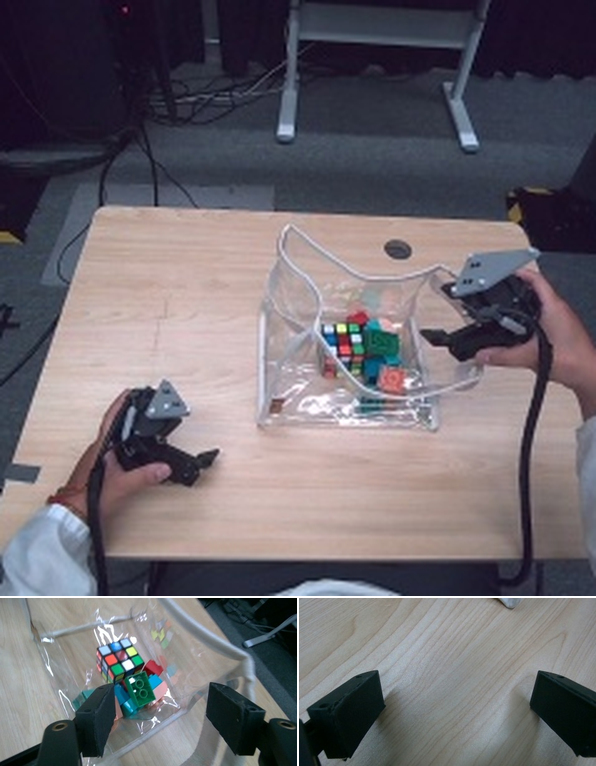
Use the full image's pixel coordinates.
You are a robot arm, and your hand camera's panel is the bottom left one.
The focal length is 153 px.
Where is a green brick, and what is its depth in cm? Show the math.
Location: (140, 689)
Endpoints: (134, 674), (145, 704)
Span in pixels = sqrt((145 - 134)**2 + (704 - 674)**2) = 32 px
Physical span ~ 5.0 cm
Depth = focal length * physical span / span in pixels = 153 * 5.0 / 32 = 23.9 cm
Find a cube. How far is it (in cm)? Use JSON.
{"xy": [119, 661], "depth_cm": 23.2}
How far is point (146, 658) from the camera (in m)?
0.32
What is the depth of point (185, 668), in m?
0.34
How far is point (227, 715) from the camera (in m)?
0.08
